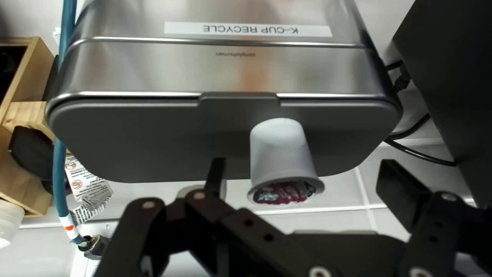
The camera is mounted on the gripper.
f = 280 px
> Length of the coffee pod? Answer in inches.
2.2 inches or so.
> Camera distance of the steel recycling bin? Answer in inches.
I'd say 7.0 inches.
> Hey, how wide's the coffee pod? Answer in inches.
Somewhere near 1.6 inches.
